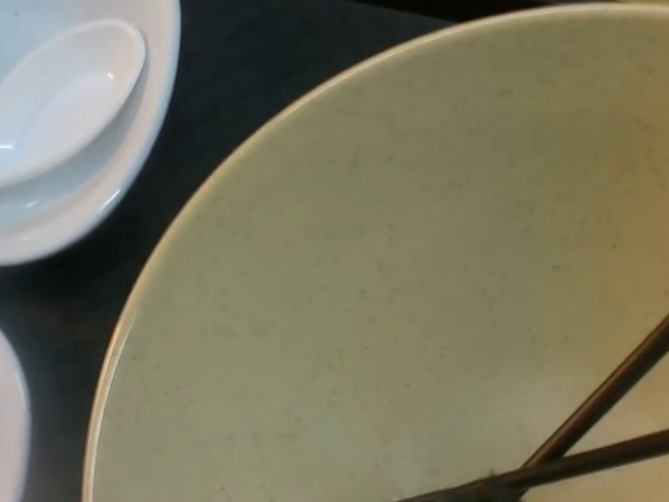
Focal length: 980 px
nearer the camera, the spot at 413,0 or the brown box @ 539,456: Not visible.
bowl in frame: True.
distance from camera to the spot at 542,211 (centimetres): 26
